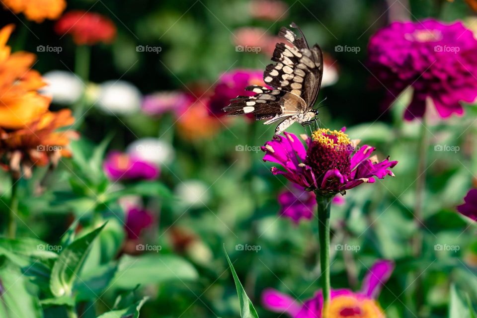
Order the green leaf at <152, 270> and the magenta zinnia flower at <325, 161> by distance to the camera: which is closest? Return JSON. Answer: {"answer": "magenta zinnia flower"}
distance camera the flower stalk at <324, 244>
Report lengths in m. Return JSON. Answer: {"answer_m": 0.406}
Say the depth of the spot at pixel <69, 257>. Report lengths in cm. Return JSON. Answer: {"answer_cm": 41.2}
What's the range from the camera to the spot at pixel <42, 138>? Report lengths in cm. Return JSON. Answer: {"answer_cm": 48.4}
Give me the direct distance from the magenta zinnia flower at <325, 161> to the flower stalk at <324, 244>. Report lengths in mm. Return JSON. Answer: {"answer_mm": 46}
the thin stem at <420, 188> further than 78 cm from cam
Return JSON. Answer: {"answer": false}
